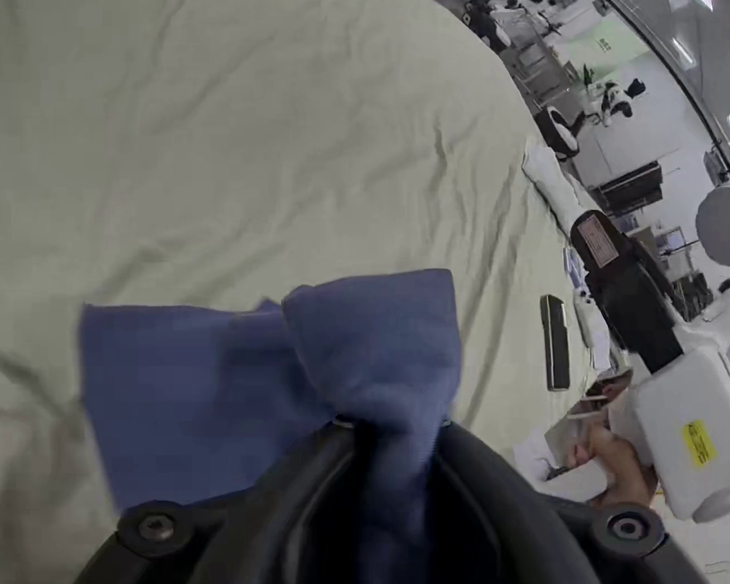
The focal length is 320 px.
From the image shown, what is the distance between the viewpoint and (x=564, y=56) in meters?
3.32

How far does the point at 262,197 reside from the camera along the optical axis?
0.24 meters

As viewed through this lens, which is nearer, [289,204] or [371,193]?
[289,204]

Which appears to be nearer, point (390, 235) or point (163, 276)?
point (163, 276)

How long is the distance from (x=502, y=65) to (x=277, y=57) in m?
1.02

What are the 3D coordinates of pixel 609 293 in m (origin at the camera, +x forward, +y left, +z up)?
(0.169, -0.160, -0.005)

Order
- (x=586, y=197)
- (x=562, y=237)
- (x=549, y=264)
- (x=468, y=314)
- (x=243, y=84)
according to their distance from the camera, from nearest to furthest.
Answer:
(x=243, y=84)
(x=468, y=314)
(x=549, y=264)
(x=562, y=237)
(x=586, y=197)

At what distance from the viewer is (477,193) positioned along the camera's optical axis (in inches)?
16.99

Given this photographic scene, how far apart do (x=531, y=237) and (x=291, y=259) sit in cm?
45.2

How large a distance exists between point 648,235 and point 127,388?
3968 millimetres

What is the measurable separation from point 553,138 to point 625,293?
405.3cm

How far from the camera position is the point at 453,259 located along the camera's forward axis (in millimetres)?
360

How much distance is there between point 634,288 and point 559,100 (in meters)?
5.18

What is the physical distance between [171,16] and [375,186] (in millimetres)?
289

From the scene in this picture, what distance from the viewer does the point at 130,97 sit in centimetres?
17.4

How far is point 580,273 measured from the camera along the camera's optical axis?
628 millimetres

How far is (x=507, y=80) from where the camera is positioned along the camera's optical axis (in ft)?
2.72

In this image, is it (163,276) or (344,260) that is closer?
(163,276)

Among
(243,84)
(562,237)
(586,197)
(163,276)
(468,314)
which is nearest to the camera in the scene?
(163,276)

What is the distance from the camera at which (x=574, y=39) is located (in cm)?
315.8

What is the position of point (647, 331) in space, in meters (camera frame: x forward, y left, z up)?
(0.144, -0.172, -0.030)

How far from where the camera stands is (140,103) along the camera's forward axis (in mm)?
179

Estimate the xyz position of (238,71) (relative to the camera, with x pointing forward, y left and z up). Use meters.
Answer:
(0.239, 0.125, 0.205)
